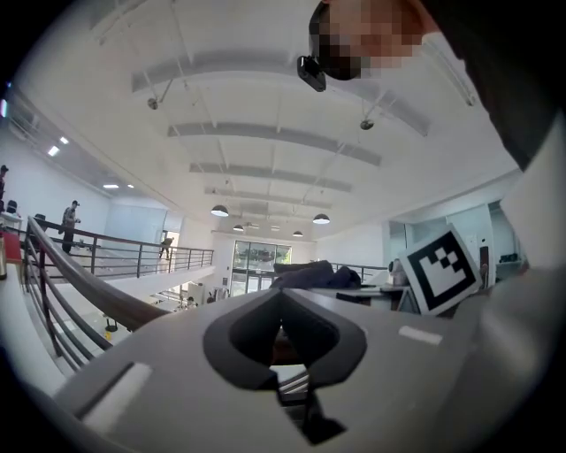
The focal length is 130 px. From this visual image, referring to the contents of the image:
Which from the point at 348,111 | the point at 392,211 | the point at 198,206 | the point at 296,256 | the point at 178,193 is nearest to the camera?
the point at 348,111

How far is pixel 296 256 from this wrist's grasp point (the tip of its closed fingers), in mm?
6916

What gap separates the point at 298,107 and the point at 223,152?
213.6 cm

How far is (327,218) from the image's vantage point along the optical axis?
346.0 centimetres

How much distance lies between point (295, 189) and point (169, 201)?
387.9 cm

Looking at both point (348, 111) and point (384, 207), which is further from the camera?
point (384, 207)

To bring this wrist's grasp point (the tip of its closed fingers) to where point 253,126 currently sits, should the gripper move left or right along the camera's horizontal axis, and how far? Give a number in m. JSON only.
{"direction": "left", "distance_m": 0.586}

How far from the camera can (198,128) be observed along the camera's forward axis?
2.235 metres

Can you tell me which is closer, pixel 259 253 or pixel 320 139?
pixel 320 139

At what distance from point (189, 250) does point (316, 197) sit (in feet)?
16.809

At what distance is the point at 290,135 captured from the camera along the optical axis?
246.8cm

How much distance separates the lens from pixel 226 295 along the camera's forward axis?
6099mm

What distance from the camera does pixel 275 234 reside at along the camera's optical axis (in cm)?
671.7

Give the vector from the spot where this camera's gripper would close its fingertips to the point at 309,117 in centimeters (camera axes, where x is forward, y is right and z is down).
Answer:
(193.5, 49.2, -205.3)

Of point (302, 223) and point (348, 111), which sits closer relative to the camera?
point (348, 111)

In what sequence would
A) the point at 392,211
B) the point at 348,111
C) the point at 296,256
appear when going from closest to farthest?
the point at 348,111 < the point at 392,211 < the point at 296,256

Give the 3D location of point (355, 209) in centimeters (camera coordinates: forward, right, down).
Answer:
(379.4, 224.1, -51.0)

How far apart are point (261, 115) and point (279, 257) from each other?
6258 mm

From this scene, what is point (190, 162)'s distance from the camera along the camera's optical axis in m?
3.300

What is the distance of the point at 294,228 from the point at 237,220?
118.05 inches

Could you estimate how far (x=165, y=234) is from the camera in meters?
4.273

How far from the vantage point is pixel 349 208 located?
13.333 feet

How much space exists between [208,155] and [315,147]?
275.7 centimetres

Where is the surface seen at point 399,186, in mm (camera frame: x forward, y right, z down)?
(2217, 2452, -830)

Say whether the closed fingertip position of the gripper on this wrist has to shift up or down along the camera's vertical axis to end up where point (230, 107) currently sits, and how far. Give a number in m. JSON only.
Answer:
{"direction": "up", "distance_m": 2.216}

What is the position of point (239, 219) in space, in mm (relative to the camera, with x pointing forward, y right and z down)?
(6725, -2198, -310)

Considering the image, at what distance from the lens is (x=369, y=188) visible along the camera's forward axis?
317.6cm
